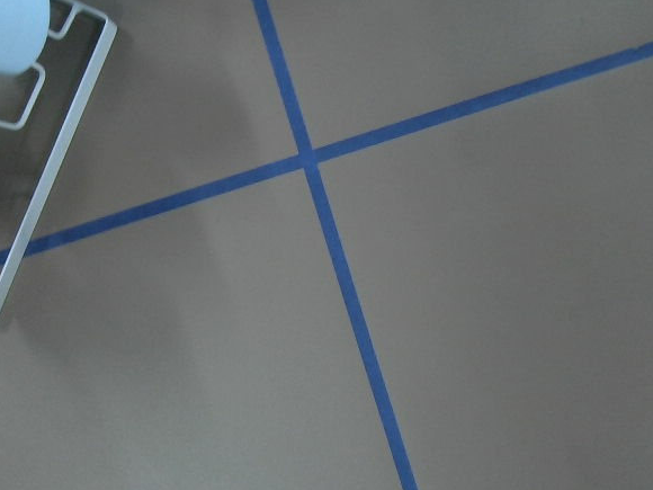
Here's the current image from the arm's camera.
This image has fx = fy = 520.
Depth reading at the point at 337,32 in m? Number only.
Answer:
0.359
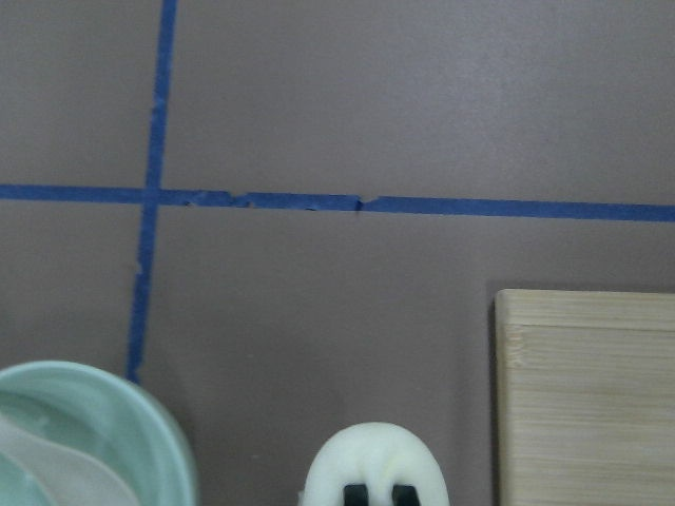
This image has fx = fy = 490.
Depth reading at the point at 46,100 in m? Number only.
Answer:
0.311
